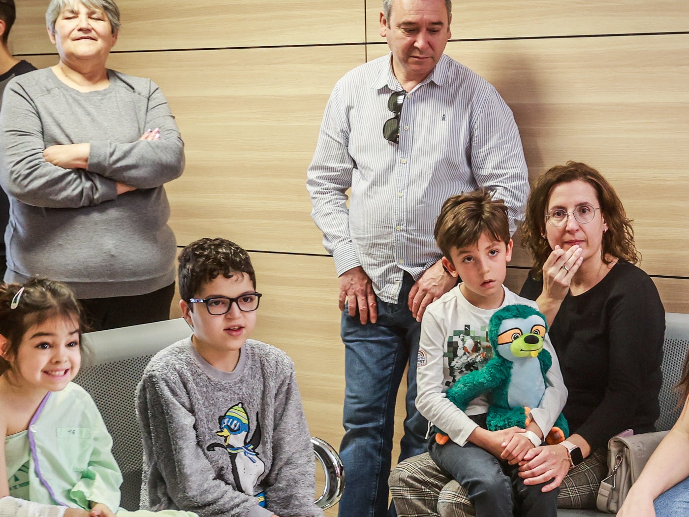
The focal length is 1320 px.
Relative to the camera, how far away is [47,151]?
370 centimetres

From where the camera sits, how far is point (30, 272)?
12.5ft

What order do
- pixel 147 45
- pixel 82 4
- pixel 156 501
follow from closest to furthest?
pixel 156 501 → pixel 82 4 → pixel 147 45

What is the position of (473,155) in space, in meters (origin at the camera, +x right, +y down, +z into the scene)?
(0.35, -0.28, 3.59)

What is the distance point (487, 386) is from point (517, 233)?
72 cm

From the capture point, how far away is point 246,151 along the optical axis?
4.38 meters

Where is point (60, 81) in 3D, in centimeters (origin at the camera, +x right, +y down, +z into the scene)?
(-79, -49, 382)

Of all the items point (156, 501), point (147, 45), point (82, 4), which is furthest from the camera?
point (147, 45)

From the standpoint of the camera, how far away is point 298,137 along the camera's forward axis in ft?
13.9

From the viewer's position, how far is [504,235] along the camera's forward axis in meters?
3.11

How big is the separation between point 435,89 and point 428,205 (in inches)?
12.3

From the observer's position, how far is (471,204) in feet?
10.2

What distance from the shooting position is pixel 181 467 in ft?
8.78

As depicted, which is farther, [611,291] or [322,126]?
[322,126]

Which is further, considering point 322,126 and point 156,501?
point 322,126

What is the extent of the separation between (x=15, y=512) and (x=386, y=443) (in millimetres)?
1542

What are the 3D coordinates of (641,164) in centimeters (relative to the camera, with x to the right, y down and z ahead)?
(78, -25, 345)

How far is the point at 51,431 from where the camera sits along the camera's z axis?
247 centimetres

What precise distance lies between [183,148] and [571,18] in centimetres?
127

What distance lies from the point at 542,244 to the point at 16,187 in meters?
1.43

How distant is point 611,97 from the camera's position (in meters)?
3.49

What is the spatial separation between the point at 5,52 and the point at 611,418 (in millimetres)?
2525

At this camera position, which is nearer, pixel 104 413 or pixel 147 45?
pixel 104 413
